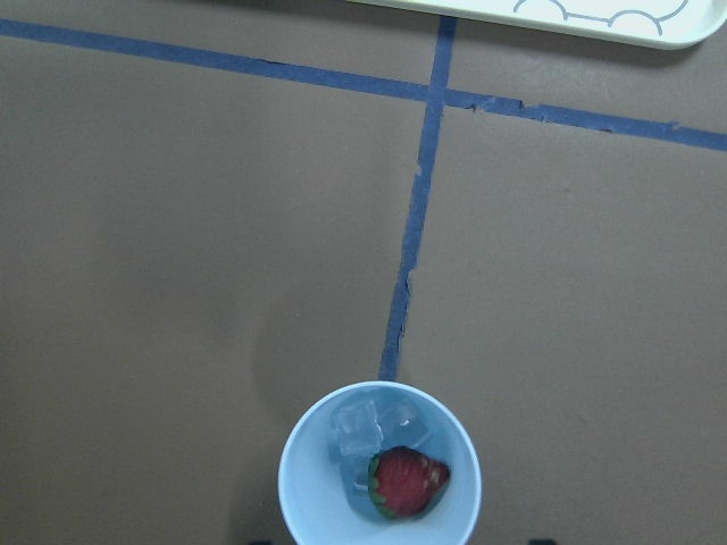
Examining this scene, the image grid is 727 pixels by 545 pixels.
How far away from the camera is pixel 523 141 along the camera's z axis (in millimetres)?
296

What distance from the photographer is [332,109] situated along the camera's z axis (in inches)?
11.81

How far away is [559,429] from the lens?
0.282 meters

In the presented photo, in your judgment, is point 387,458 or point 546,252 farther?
point 546,252

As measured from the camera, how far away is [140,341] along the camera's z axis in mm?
291

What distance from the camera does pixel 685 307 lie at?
0.286 metres

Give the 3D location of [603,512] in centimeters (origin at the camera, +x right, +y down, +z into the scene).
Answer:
(12.6, 12.5, 27.8)

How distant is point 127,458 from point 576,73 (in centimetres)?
32.7

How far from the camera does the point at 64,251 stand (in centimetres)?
29.6

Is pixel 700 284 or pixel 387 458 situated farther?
pixel 700 284

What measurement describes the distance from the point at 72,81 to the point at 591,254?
12.23 inches

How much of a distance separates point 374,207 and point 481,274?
70 millimetres

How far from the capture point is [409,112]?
0.980 ft

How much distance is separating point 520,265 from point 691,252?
9.3 centimetres

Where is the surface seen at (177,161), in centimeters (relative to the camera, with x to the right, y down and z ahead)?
(-10.6, -6.5, 29.9)

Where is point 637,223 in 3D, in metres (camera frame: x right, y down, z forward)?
(0.151, -0.029, 0.291)

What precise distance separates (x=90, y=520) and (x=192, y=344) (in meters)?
0.108

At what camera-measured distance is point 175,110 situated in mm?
302

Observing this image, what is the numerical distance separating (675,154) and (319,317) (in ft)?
0.713

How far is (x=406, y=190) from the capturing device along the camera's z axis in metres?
0.295
